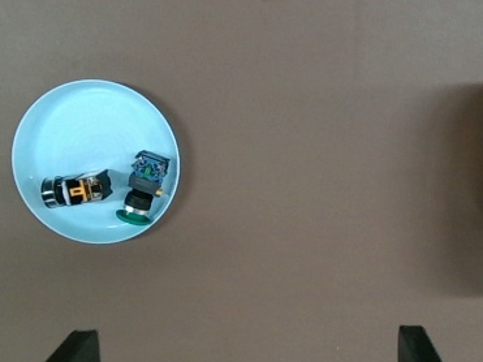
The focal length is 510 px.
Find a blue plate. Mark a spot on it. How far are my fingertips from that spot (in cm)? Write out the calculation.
Where the fingertips would meet: pixel (252, 337), depth ~ 16.4 cm
Blue plate: pixel (85, 126), depth ~ 56.6 cm
Ahead = object depth - fingertip depth = 56.6 - 16.4 = 40.2 cm
Right of the fingertips ~ -21.4 cm
Down from the fingertips ~ -8.4 cm
Total distance = sqrt(ahead**2 + right**2 + down**2) = sqrt(40.2**2 + (-21.4)**2 + (-8.4)**2) = 46.3 cm
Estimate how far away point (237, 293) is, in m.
0.599
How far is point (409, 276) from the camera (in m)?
0.600
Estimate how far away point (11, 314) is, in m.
0.599
